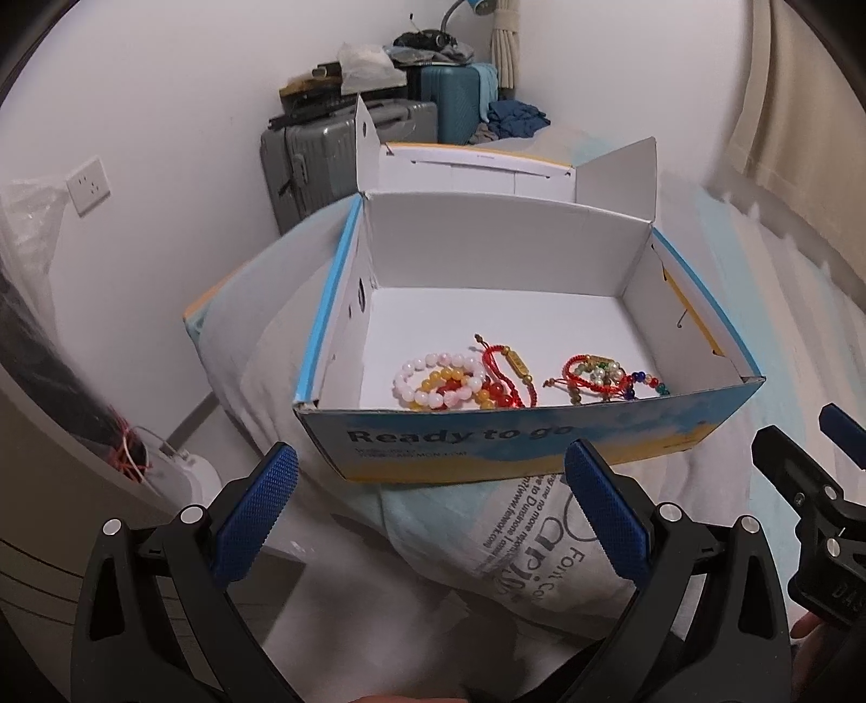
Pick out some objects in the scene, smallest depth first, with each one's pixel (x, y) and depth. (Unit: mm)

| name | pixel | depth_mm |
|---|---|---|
| red braided bracelet | [498, 396] | 284 |
| open cardboard box | [440, 247] | 343 |
| gray suitcase | [321, 153] | 571 |
| gray suitcase | [274, 153] | 628 |
| teal suitcase | [455, 91] | 764 |
| blue cloth | [488, 73] | 831 |
| blue cloth | [508, 118] | 927 |

